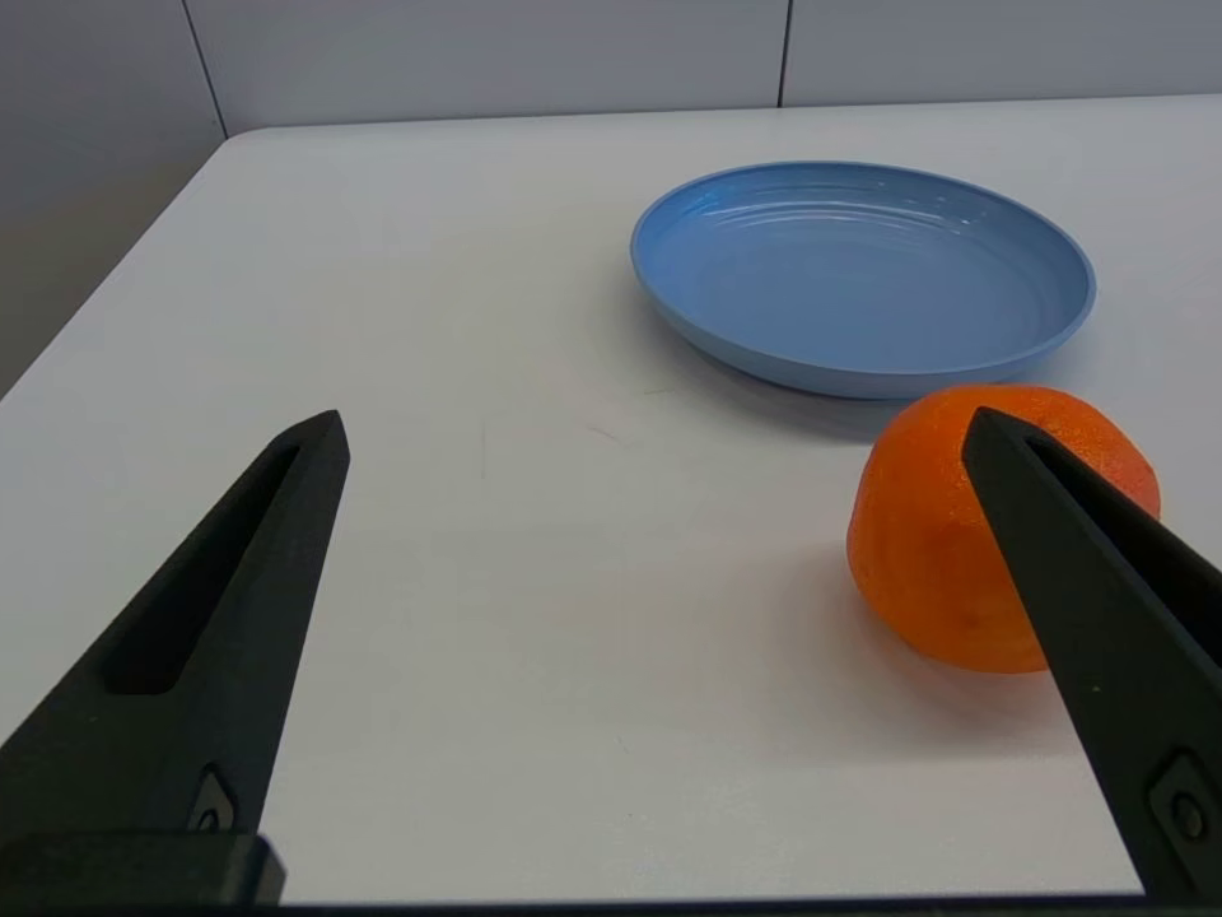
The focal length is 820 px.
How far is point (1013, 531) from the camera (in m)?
0.11
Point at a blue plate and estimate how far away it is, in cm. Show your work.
Location: (1059, 327)
Edges: (634, 270), (1094, 292)
Size in pixels = √((1094 − 634)² + (292 − 270)²) = 461 px
True size ≈ 19.2 cm
Depth = focal length × true size ÷ size in pixels = 820 × 19.2 ÷ 461 = 34.2 cm
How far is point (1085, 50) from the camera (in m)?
0.57
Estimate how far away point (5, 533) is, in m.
0.29
